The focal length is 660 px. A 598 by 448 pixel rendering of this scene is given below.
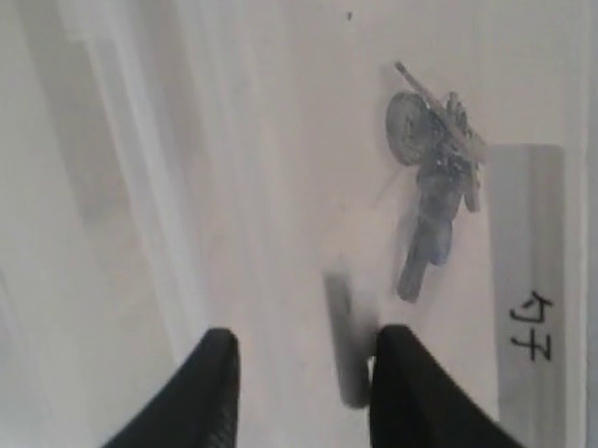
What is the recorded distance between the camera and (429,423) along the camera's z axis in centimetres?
8.6

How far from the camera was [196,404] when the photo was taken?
0.090 meters

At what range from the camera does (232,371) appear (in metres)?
0.105

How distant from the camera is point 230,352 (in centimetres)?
10.7

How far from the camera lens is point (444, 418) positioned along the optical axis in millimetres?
87

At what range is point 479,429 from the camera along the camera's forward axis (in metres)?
0.085

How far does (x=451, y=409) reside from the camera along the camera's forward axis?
9.0cm

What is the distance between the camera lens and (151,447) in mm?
80
